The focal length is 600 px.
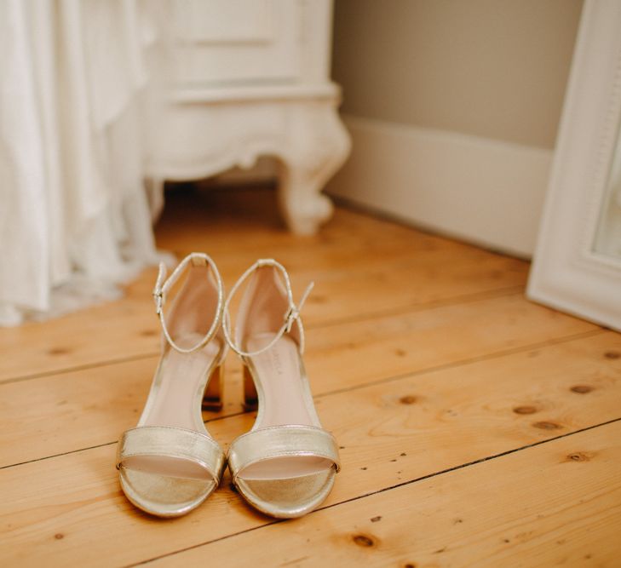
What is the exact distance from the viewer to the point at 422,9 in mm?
1586

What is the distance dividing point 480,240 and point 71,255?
969mm

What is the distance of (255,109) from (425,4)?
0.58 meters

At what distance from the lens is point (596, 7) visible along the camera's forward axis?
103 centimetres

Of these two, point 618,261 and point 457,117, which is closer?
point 618,261

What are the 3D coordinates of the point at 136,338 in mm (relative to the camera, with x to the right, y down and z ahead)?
(-286, 90, 991)

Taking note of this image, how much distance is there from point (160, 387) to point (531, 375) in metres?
0.55

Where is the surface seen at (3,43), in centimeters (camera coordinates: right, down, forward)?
(-47, -37, 92)

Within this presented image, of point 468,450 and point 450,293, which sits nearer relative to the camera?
point 468,450

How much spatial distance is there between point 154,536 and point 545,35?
127cm

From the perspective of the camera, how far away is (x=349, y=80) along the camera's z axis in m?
1.87

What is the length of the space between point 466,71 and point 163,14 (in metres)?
0.74

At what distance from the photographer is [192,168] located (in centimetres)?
133

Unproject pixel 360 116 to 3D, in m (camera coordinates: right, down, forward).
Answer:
(0.16, -0.52, 1.86)

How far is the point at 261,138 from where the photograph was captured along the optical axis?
54.6 inches

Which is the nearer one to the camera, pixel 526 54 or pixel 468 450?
pixel 468 450

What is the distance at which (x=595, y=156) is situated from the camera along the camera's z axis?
1070 mm

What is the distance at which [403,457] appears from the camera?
2.34 feet

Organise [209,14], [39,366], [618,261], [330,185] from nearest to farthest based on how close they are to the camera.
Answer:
[39,366], [618,261], [209,14], [330,185]

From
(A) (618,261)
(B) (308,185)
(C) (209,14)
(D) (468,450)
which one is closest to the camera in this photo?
(D) (468,450)

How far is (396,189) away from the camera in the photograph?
1.73 metres

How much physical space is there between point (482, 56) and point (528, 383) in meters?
0.90

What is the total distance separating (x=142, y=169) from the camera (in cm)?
128
